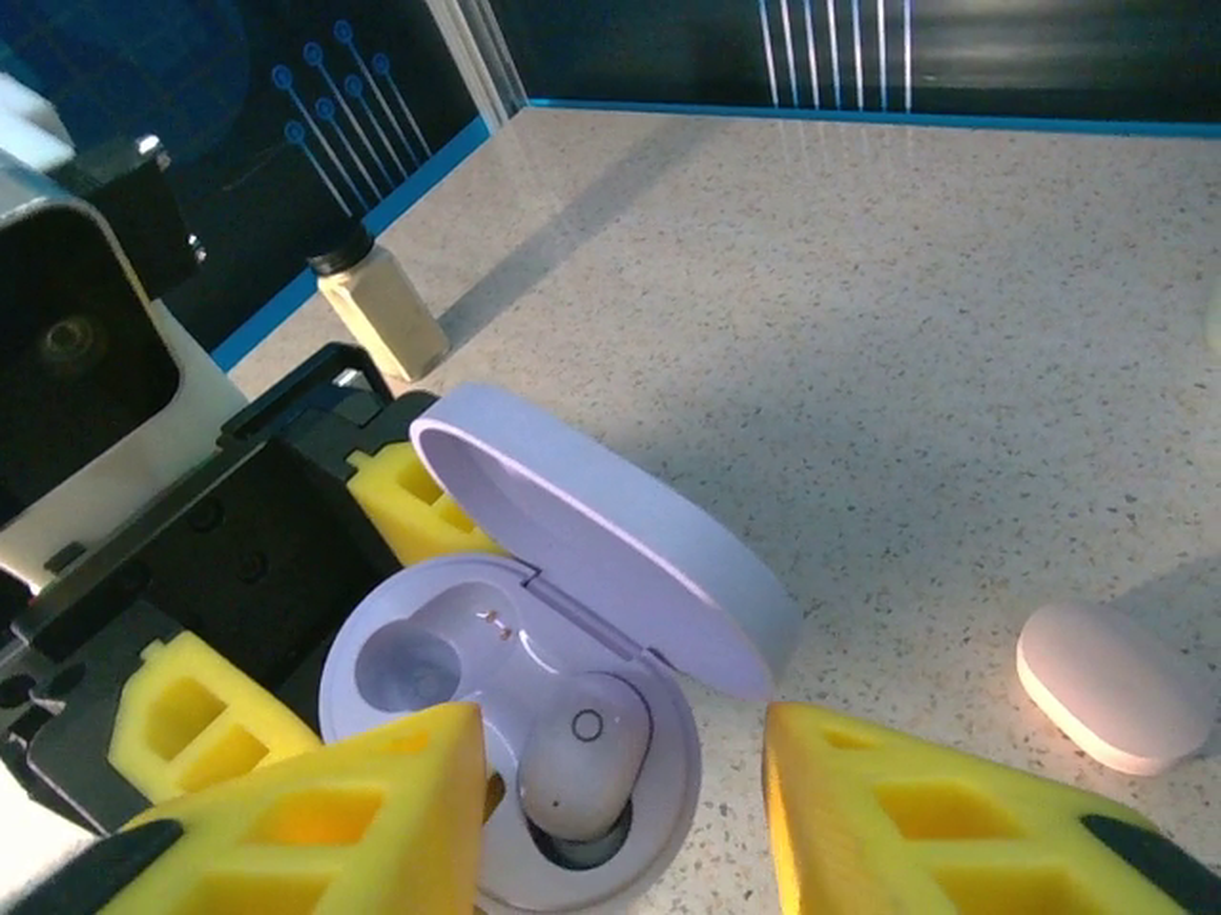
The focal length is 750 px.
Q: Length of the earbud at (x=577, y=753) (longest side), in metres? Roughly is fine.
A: ~0.02 m
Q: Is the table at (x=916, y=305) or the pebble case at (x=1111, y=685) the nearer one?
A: the pebble case
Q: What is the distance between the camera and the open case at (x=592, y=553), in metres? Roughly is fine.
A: ~0.11 m
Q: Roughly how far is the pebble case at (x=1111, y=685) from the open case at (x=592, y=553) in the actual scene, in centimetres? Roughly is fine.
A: ~22 cm
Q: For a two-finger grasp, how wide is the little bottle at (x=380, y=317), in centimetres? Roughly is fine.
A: ~5 cm
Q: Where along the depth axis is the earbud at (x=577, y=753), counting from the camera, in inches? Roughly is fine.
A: ~4 in
